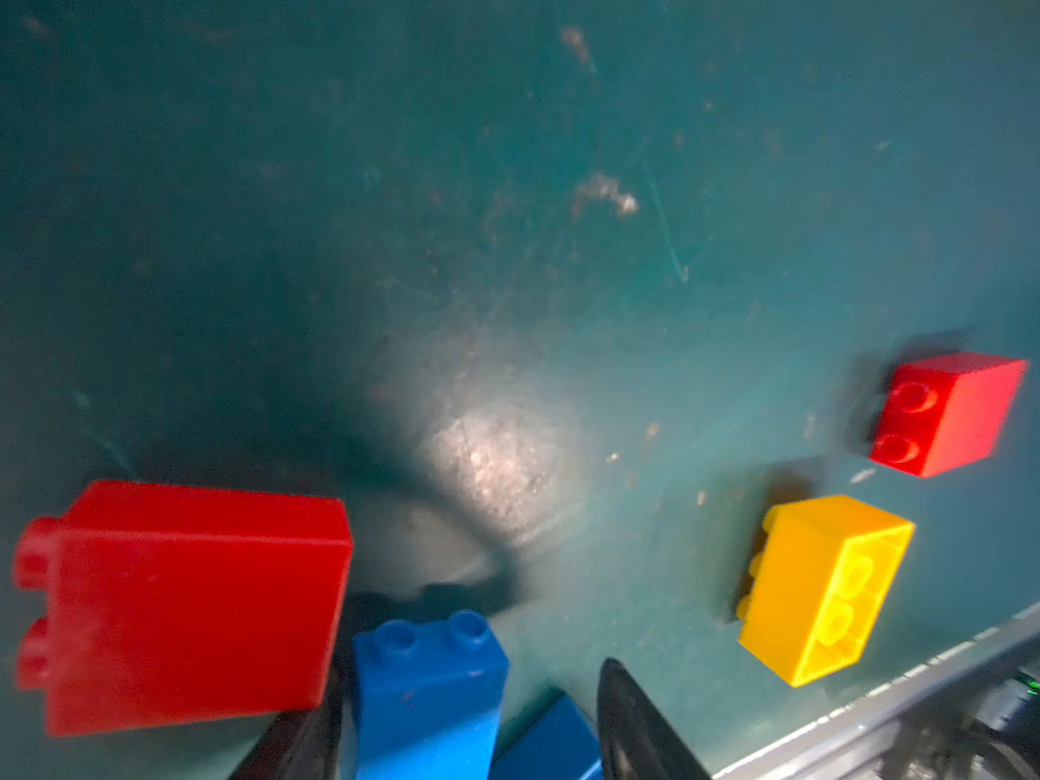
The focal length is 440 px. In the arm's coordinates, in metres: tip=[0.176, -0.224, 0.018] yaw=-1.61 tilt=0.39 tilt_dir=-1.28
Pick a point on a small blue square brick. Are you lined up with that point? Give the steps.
Small blue square brick: pixel (429, 681)
Where the gripper would land: (466, 669)
Error right in the picture ~ -0.009 m
Error up in the picture ~ 0.007 m, after correcting for the viewing angle (in raw pixels, the point is below the landing spot)
Picture right, in the arm's axes = (cos(yaw), sin(yaw)) = (cos(-1.61), sin(-1.61)) = (-0.039, -0.999)
Picture up, in the arm's axes = (-sin(yaw), cos(yaw)) = (0.999, -0.039)
Move = error right * picture right + error up * picture up = -0.009 * (-0.039, -0.999) + 0.007 * (0.999, -0.039) = (0.007, 0.009) m
Goal = tip + move = (0.176, -0.224) + (0.007, 0.009) = (0.183, -0.215) m
Length of the move = sqrt(0.007**2 + 0.009**2) = 0.011 m
Lined up (within 0.02 m)? 0.011 < 0.02, so yes
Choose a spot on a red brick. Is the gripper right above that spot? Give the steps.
Red brick: pixel (182, 608)
Where the gripper would land: (466, 669)
Error right in the picture ~ -0.046 m
Error up in the picture ~ 0.033 m
Picture right, in the arm's axes = (cos(yaw), sin(yaw)) = (cos(-1.61), sin(-1.61)) = (-0.039, -0.999)
Picture up, in the arm's axes = (-sin(yaw), cos(yaw)) = (0.999, -0.039)
Move = error right * picture right + error up * picture up = -0.046 * (-0.039, -0.999) + 0.033 * (0.999, -0.039) = (0.035, 0.045) m
Goal = tip + move = (0.176, -0.224) + (0.035, 0.045) = (0.211, -0.179) m
Length of the move = sqrt(0.035**2 + 0.045**2) = 0.057 m
Lined up (within 0.02 m)? 0.057 >= 0.02, so no
